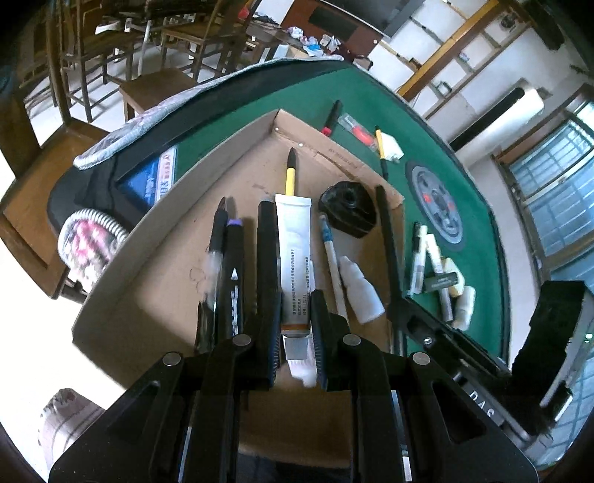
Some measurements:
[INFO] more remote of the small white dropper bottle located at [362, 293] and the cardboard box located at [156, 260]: small white dropper bottle
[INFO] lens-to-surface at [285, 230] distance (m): 0.139
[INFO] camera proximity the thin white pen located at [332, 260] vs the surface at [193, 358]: surface at [193, 358]
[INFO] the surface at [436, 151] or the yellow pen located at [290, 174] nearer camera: yellow pen located at [290, 174]
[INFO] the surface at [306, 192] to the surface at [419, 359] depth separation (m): 0.180
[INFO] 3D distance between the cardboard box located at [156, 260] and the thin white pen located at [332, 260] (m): 0.151
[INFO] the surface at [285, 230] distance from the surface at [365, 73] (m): 0.805
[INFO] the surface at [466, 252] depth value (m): 0.411
